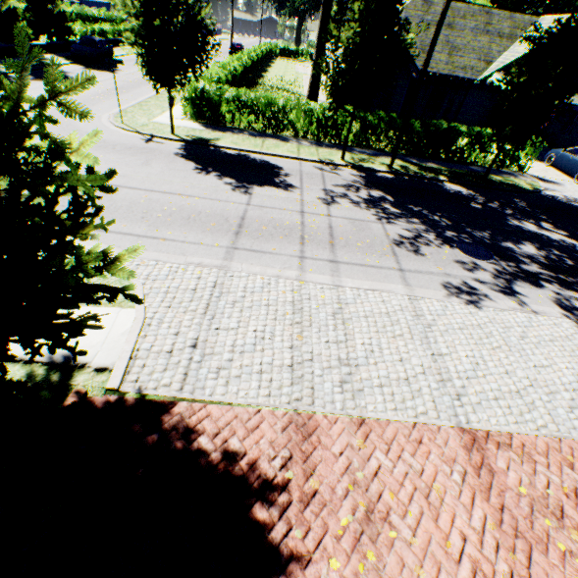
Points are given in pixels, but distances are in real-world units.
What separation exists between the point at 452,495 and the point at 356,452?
1.30 meters

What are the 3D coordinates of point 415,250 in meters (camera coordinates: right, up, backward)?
(3.77, 1.14, -9.49)

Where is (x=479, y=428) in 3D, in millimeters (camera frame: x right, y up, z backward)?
(3118, -2290, -5214)

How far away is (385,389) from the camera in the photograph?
18.1 ft

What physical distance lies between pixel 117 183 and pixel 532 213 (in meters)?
16.2

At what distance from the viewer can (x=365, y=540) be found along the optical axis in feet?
11.8

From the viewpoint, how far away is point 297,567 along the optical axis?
329 centimetres

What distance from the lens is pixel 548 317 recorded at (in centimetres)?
786

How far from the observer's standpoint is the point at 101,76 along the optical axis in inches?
902

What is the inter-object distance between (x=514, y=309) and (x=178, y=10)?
51.2 ft

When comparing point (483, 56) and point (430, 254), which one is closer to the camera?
point (430, 254)

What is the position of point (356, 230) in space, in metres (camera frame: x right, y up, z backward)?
(2.12, 1.86, -9.98)

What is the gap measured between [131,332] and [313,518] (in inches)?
161

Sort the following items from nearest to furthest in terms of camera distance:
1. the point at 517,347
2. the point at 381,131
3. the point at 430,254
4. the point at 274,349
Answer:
the point at 274,349 → the point at 517,347 → the point at 430,254 → the point at 381,131

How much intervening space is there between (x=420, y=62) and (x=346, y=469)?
28429 mm

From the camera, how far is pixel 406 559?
3.50m

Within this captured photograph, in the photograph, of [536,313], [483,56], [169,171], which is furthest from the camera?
[483,56]

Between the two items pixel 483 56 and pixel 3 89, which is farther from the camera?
pixel 483 56

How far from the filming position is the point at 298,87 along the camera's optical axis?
105ft

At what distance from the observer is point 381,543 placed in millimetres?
3599

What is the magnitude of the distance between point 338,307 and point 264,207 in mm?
4903

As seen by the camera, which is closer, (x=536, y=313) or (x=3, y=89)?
(x=3, y=89)

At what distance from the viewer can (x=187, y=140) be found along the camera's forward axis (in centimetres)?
1409
